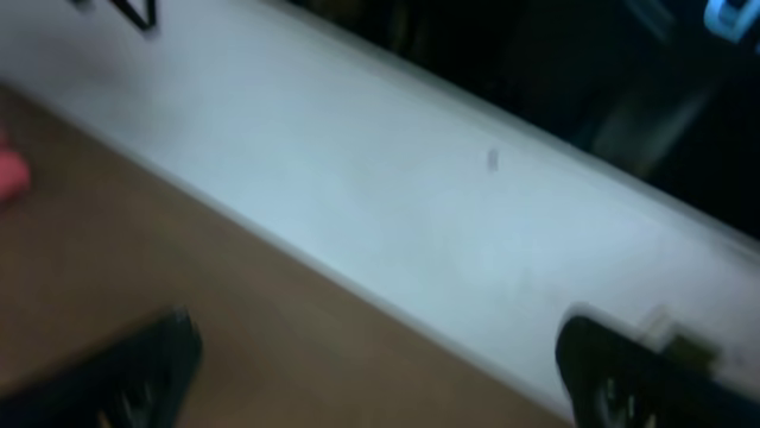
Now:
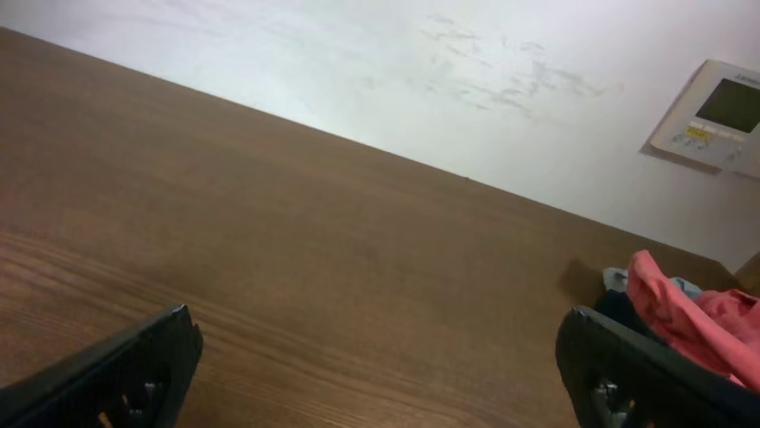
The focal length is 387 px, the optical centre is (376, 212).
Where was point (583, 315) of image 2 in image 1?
on the gripper
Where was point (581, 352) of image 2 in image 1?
on the gripper
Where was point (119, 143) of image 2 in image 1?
[184, 279]
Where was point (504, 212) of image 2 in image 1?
[480, 388]
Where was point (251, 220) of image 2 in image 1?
[265, 374]
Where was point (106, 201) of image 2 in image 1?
hidden
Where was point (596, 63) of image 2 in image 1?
[577, 282]
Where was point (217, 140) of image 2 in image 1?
[257, 282]
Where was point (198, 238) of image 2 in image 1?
[222, 388]
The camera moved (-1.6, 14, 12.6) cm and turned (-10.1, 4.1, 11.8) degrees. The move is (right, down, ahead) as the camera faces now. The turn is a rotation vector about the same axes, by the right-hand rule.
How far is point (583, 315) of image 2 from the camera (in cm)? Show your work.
Match in image 1: it moves with the camera, so can't triangulate
Depth ≈ 8.8 cm
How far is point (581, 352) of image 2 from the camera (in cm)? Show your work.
Match in image 1: it moves with the camera, so can't triangulate
Depth ≈ 8.7 cm
